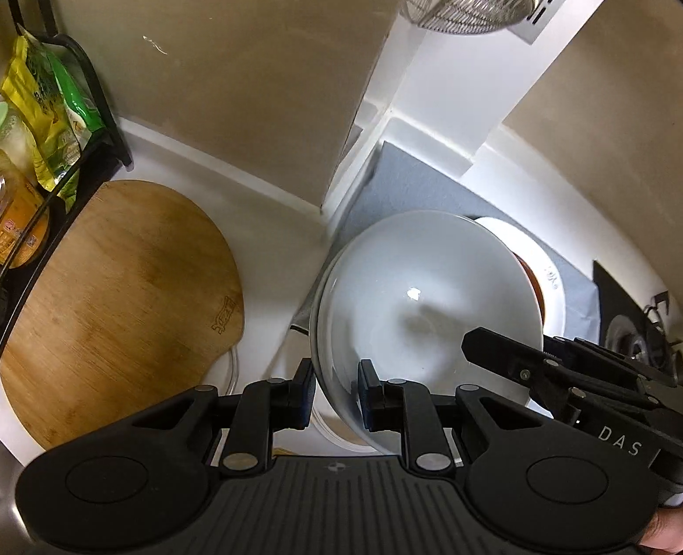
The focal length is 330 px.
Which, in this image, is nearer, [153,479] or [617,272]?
[153,479]

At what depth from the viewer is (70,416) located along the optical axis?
0.242m

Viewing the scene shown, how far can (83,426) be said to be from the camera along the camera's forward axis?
245 millimetres

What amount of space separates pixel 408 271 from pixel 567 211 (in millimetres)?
605

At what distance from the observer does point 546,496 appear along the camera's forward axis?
0.042 metres

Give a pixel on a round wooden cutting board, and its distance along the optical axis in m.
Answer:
(122,311), 0.298 m

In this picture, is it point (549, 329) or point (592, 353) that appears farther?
point (549, 329)

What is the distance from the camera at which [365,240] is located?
0.150m

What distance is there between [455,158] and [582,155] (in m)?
0.282

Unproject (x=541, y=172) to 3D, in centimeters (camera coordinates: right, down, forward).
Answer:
(39.2, -20.9, 53.9)

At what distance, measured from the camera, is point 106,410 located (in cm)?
26.0

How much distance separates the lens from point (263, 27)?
0.173 meters

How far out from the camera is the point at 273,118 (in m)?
0.254

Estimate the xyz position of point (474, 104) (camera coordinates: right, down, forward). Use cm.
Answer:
(17.9, -23.4, 37.6)

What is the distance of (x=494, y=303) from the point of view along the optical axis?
164mm

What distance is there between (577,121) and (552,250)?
0.791 ft

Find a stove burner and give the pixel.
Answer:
(634, 342)

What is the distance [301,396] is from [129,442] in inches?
2.35
